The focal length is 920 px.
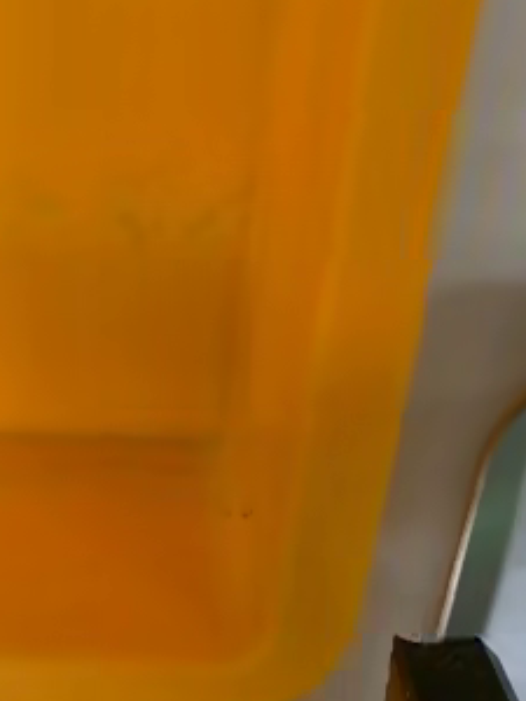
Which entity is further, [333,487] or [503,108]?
[503,108]

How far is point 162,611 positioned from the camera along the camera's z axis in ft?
0.633

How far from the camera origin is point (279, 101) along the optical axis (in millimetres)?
192

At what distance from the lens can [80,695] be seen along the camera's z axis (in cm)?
18.4

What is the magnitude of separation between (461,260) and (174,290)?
69 millimetres

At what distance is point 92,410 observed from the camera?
0.750 ft

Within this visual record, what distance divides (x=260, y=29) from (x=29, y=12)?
0.048 m

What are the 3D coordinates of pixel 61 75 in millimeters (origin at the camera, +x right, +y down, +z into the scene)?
(-42, -58, 186)

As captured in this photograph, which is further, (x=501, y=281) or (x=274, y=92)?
(x=501, y=281)

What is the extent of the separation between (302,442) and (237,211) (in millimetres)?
67

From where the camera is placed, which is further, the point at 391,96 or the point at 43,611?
the point at 43,611

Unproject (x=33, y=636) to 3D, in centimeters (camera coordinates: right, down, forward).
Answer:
(-4.5, 5.5, 18.3)

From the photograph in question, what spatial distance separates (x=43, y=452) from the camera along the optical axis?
0.750 feet

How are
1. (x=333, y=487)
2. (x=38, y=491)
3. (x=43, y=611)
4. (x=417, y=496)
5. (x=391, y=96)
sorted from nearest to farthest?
1. (x=391, y=96)
2. (x=333, y=487)
3. (x=43, y=611)
4. (x=38, y=491)
5. (x=417, y=496)

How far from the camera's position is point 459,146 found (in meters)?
0.206

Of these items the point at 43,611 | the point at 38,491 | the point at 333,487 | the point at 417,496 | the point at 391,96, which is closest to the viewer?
the point at 391,96

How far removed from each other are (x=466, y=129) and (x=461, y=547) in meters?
0.097

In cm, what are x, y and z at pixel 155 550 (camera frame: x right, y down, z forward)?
(-2.4, 4.3, 20.7)

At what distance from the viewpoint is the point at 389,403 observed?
0.518 feet

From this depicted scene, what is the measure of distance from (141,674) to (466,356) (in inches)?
4.29

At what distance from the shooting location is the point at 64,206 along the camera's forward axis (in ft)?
0.659

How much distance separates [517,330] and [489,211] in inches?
1.33

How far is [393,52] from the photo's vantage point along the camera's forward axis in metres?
0.127
